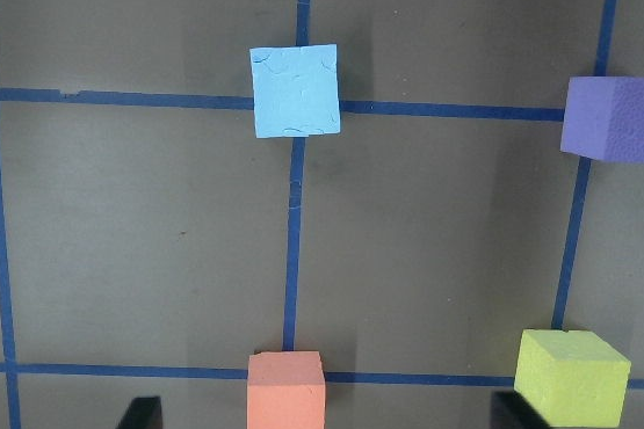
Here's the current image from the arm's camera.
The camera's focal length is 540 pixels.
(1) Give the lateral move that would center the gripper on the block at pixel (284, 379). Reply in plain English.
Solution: Roughly 1.1 centimeters to the left for the block at pixel (284, 379).
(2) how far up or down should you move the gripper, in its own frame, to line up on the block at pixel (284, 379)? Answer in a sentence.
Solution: The up/down offset of the block at pixel (284, 379) from the tool axis, in the tool frame, is 10.4 centimeters down.
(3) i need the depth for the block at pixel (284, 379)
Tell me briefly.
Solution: 42.7 centimeters, roughly.
